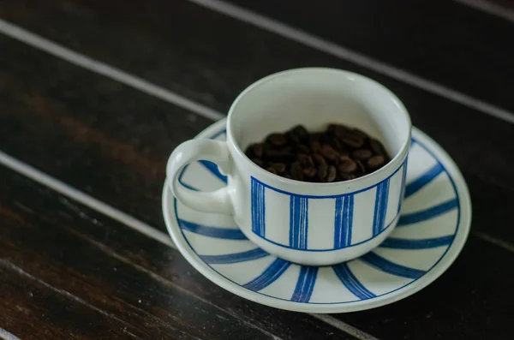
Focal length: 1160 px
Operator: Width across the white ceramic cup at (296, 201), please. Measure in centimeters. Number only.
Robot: 8.8
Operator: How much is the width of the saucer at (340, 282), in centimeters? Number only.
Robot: 13.3
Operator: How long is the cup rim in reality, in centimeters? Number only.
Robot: 8.0
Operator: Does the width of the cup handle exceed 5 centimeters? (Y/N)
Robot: N
